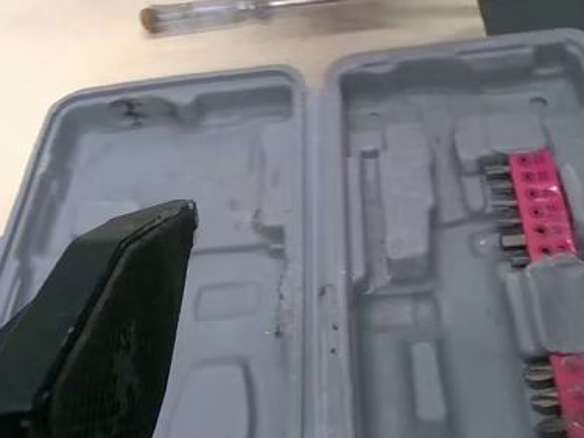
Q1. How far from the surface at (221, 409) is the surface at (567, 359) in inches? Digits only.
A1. 4

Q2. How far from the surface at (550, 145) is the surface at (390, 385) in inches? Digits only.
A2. 4

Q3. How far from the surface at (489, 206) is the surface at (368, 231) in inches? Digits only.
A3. 2

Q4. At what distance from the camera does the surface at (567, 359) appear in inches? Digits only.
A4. 7

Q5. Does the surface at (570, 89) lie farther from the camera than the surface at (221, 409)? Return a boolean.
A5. true

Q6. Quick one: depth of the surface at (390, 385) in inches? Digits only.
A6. 8

